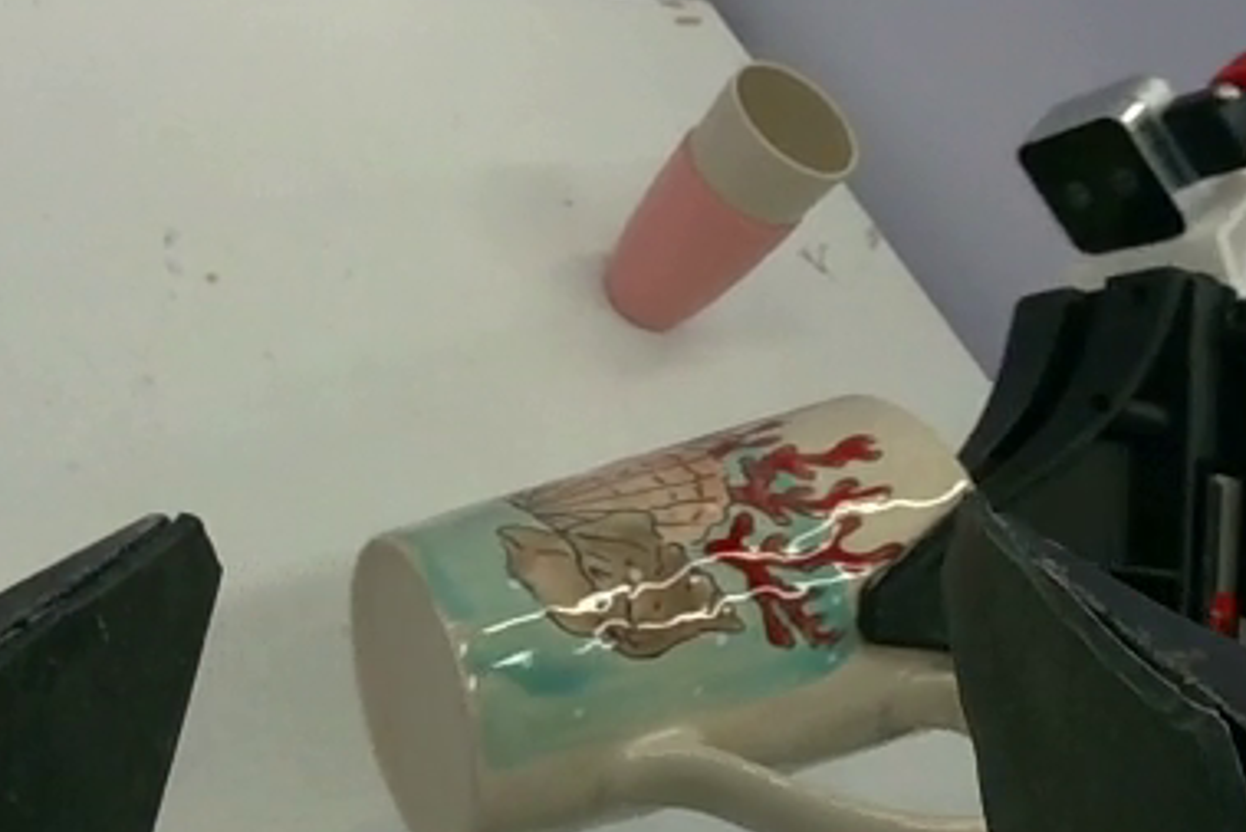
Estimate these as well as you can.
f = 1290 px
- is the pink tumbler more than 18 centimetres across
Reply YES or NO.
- NO.
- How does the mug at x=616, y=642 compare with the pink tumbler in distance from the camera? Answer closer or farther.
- Closer.
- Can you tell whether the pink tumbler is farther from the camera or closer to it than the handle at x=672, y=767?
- Farther.
